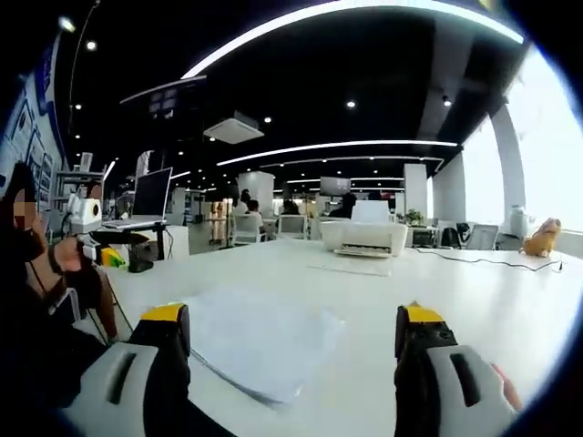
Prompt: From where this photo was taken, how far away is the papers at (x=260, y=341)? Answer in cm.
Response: 23.4 cm

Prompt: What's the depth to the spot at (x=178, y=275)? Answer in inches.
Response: 18.5 in

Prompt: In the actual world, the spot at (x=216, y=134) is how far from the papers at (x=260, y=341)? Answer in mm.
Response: 3795 mm

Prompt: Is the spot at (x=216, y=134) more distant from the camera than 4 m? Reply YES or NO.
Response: NO

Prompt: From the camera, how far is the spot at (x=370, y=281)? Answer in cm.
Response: 48.8 cm

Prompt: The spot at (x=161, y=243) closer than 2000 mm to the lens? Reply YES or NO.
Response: YES

